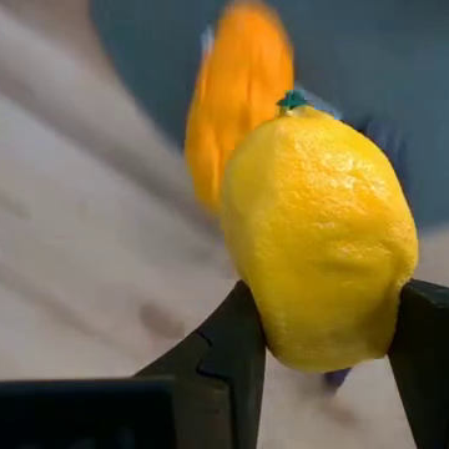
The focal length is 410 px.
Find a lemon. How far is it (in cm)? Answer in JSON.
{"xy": [317, 218], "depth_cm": 8.2}
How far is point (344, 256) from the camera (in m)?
0.084
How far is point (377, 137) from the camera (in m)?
0.253
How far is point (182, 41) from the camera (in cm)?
24.8
